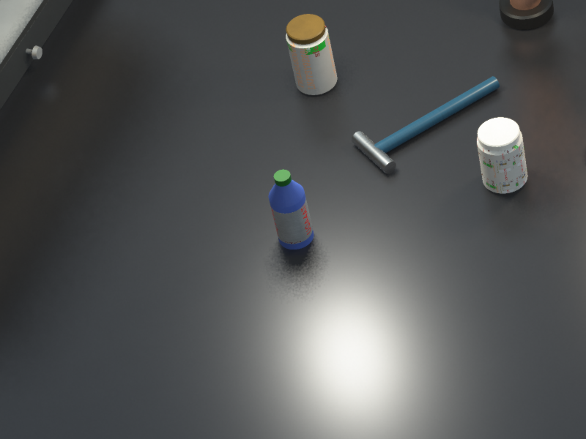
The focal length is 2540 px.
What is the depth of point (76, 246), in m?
4.70
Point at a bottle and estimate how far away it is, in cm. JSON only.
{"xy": [290, 212], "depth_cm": 454.1}
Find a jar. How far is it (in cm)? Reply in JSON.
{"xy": [310, 54], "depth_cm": 480.8}
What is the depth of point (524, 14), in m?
4.90
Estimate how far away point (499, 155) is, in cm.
454.5
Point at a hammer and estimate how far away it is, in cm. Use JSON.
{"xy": [419, 126], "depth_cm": 475.0}
